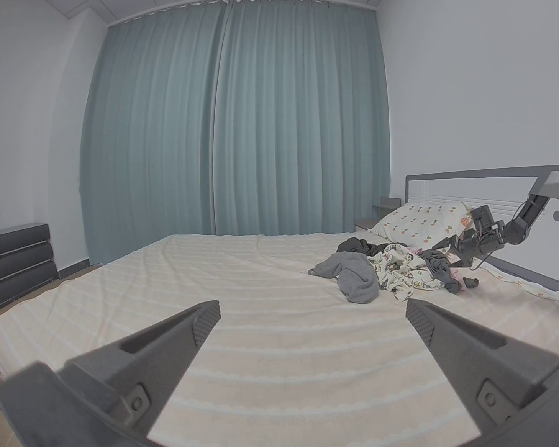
Check if the spot at pixel <466, 163> is closer to camera than the spot at pixel <206, 162>.
A) No
B) Yes
Answer:
B)
Depth check: which is nearer the camera, the spot at pixel <328, 203> or the spot at pixel <439, 170>?
A) the spot at pixel <328, 203>
B) the spot at pixel <439, 170>
Answer:
B)
Could you estimate how far the spot at pixel <325, 45> is from the camera?
A) 3 ft
B) 5 ft
Answer:
B)
